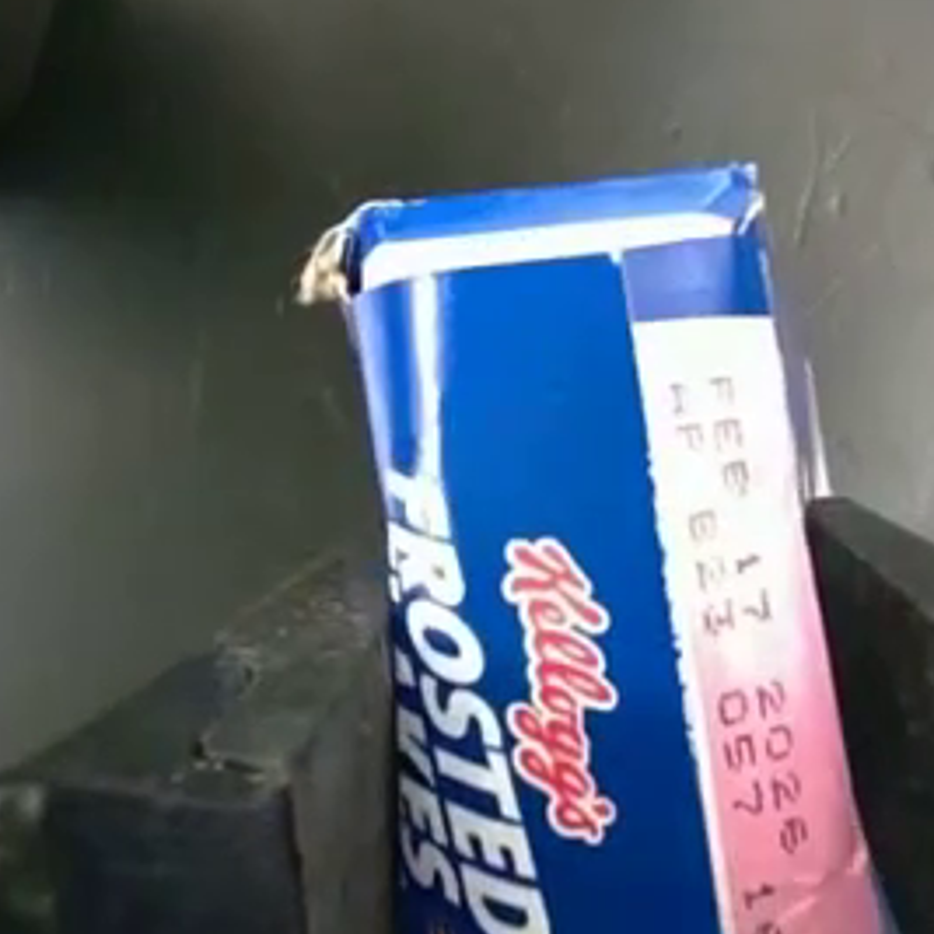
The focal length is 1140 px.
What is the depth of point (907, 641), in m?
0.080
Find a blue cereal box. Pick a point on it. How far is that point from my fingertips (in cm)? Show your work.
Where the fingertips would meet: pixel (629, 545), depth ≈ 11.0 cm
Blue cereal box: pixel (620, 792), depth ≈ 7.6 cm
Forward = object depth − fingertip depth = 7.6 − 11.0 = -3.4 cm
Right of the fingertips ≈ -0.4 cm
Down from the fingertips ≈ 1.1 cm
Distance = √(forward² + right² + down²) = √((-3.4)² + (-0.4)² + 1.1²) = 3.6 cm
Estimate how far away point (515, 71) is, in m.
0.224
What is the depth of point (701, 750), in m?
0.076
